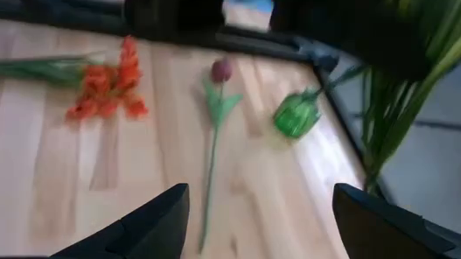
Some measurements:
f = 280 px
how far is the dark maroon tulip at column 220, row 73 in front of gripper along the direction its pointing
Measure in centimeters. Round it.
Around 41 centimeters
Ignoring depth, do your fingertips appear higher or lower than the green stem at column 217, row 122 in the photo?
Lower
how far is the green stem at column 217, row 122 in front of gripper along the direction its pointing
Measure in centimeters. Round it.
Around 33 centimeters
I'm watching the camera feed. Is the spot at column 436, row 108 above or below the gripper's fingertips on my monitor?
Above
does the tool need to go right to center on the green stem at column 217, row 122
No
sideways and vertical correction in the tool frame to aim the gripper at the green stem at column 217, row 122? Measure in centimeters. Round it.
Left: 5 centimeters, then down: 6 centimeters
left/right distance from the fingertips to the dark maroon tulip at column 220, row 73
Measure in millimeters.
Left: 46 millimeters
